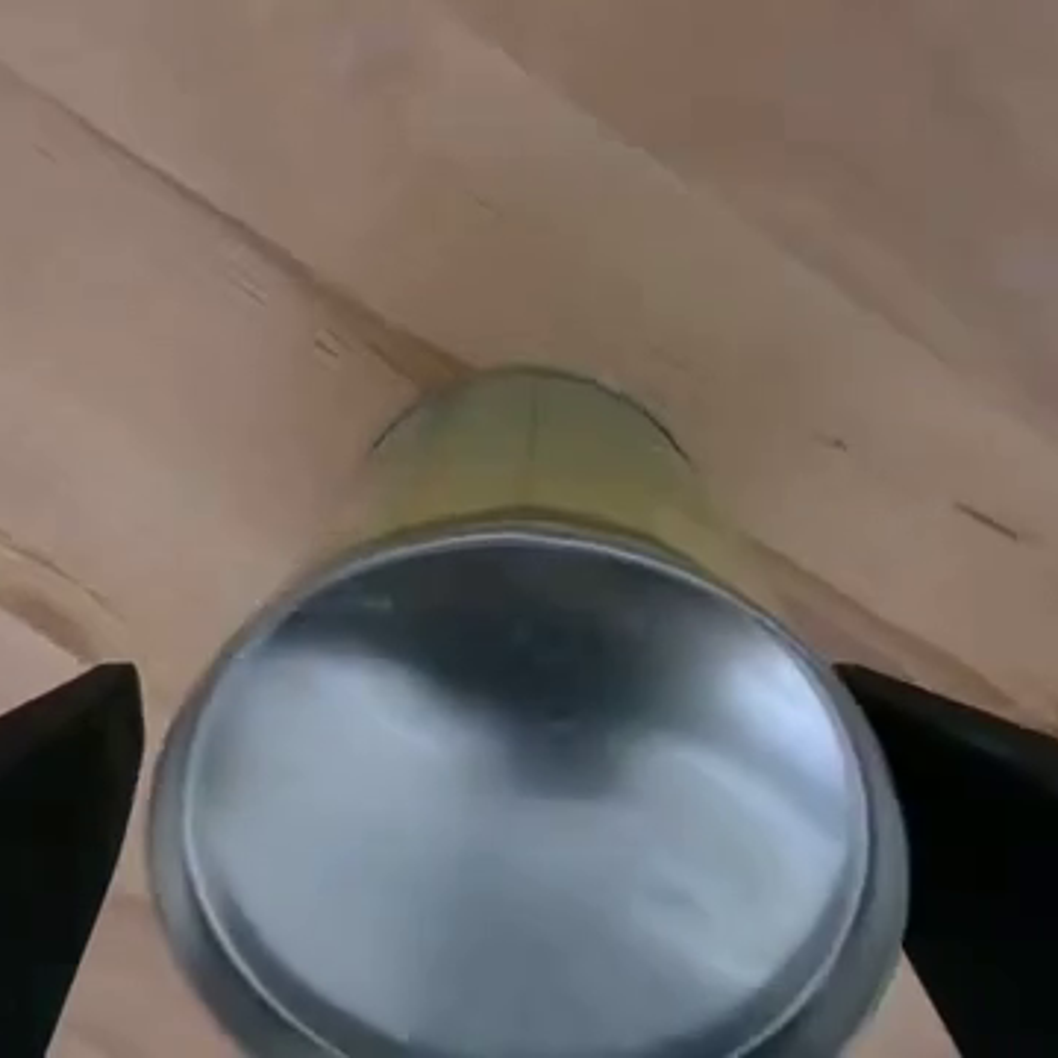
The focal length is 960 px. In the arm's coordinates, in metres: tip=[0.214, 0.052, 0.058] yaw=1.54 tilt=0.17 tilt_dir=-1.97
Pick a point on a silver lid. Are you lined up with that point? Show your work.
Silver lid: pixel (515, 818)
Spot straight below the gripper: (495, 696)
Gap right in the picture ≈ 0.003 m
Gap up in the picture ≈ 0.001 m
Picture right, in the arm's axes = (cos(yaw), sin(yaw)) = (cos(1.54), sin(1.54)) = (0.031, 1.000)
Picture up, in the arm's axes = (-sin(yaw), cos(yaw)) = (-1.000, 0.031)
Move = gap right × picture right + gap up × picture up = 0.003 × (0.031, 1.000) + 0.001 × (-1.000, 0.031) = (-0.001, 0.003) m
New position = tip + move = (0.214, 0.052) + (-0.001, 0.003) = (0.213, 0.055) m
Length of the move = √((-0.001)² + 0.003²) = 0.003 m
Lined up (within 0.02 m)? 0.003 < 0.02, so yes
